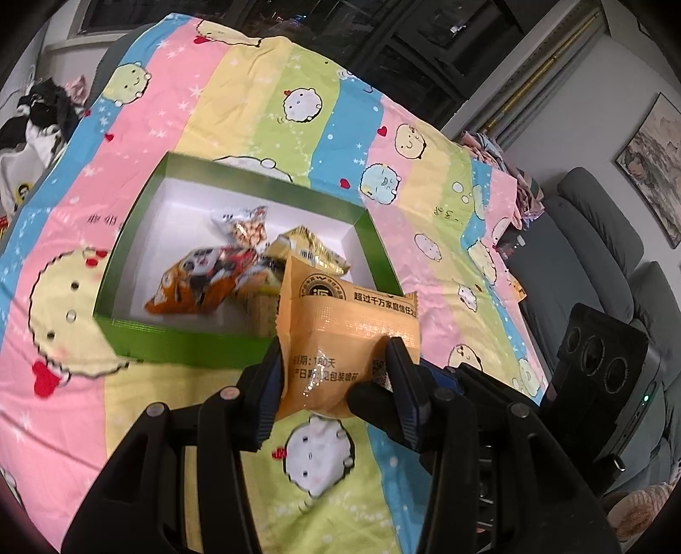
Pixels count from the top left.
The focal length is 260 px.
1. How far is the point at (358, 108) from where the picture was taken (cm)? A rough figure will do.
around 46 cm
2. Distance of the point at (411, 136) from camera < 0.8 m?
yep
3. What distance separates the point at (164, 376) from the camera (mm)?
around 164 mm
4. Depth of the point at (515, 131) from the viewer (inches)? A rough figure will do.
around 42 in
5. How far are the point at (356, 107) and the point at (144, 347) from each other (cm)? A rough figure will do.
around 54 cm
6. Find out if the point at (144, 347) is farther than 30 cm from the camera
nope
